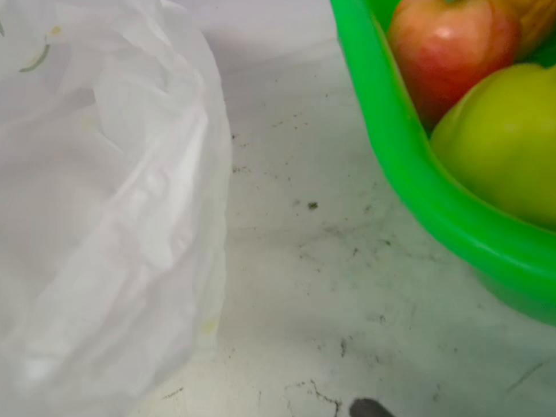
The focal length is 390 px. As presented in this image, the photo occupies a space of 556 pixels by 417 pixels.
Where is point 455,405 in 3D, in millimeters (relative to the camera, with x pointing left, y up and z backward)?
(-68, -75, -186)

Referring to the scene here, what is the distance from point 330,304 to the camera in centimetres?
21.9

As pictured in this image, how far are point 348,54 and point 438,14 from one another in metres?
0.055

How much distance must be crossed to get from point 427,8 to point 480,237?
0.129 meters

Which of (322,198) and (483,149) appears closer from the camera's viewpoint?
(483,149)

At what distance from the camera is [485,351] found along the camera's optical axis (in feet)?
0.642

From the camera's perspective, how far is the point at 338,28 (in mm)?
188

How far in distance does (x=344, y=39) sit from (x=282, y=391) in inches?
6.10

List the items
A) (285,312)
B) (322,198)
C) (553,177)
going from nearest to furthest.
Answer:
(553,177) < (285,312) < (322,198)

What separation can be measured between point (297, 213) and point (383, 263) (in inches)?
2.20

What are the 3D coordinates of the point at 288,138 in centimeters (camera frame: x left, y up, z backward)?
(-0.4, 4.8, -29.5)

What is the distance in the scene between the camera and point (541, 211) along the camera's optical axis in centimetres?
17.8

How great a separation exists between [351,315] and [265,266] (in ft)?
0.174

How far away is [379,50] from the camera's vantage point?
173 mm

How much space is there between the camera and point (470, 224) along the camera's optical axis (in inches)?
4.81

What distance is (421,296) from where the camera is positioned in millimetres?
214

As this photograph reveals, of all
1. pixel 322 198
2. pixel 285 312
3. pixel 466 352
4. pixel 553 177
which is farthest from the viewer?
pixel 322 198

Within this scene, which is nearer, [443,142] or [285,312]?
[443,142]

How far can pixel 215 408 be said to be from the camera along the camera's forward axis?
0.652 feet

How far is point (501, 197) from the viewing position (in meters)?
0.182

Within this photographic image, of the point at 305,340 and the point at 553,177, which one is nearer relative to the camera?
the point at 553,177

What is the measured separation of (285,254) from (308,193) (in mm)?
44

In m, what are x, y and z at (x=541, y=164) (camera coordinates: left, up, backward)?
(-0.090, 0.015, -0.172)
